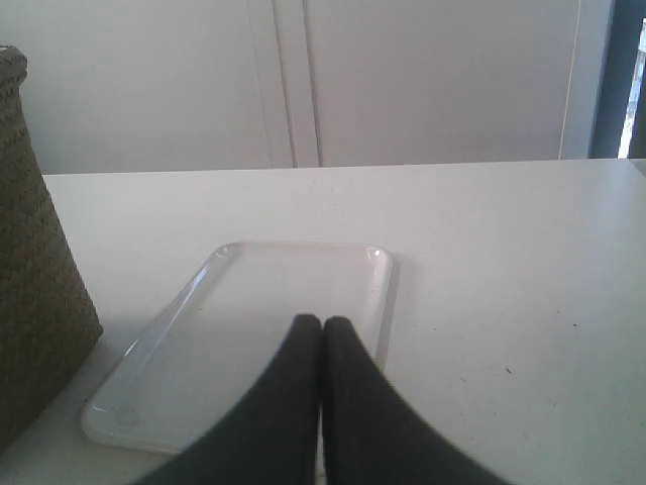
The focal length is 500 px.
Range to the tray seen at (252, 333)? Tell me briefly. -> 16.5 in from the camera.
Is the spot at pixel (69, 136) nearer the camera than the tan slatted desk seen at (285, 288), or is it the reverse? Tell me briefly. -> I can't tell, because I don't see any tan slatted desk.
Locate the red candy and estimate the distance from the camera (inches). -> I can't find the red candy in this picture.
